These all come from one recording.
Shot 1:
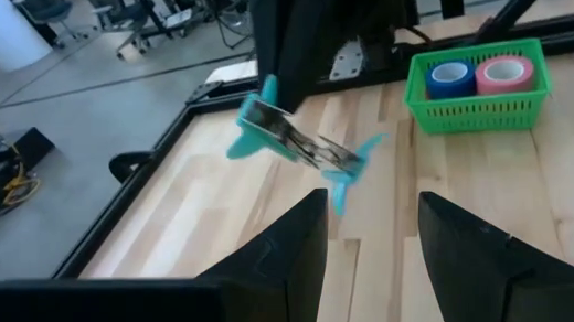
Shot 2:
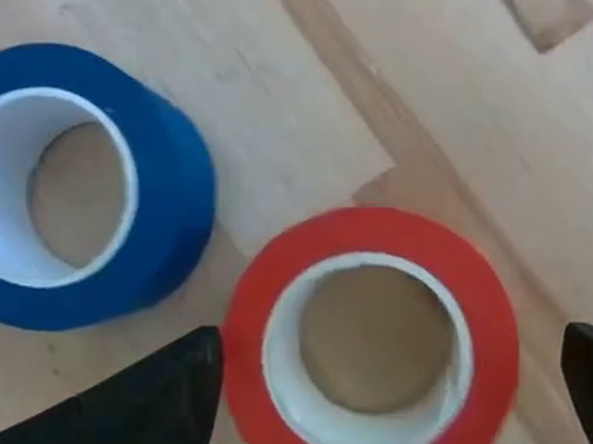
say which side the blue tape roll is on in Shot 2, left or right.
Left.
